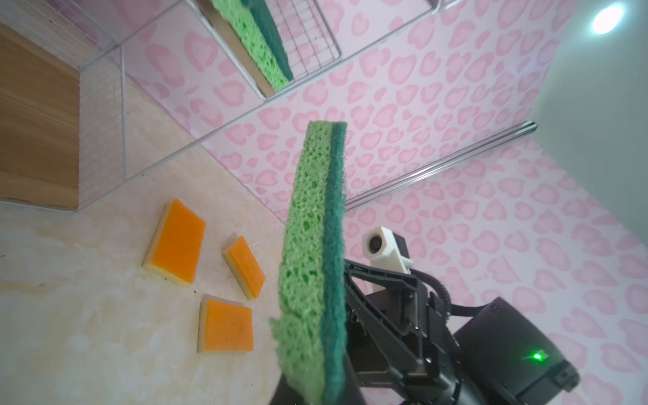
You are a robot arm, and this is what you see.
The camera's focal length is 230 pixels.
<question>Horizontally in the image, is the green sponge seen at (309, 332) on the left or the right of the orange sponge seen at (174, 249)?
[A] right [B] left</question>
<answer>A</answer>
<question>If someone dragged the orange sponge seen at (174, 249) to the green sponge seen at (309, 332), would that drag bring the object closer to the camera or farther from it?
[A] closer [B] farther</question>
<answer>A</answer>
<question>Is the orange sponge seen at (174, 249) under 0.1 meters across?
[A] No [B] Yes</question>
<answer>B</answer>
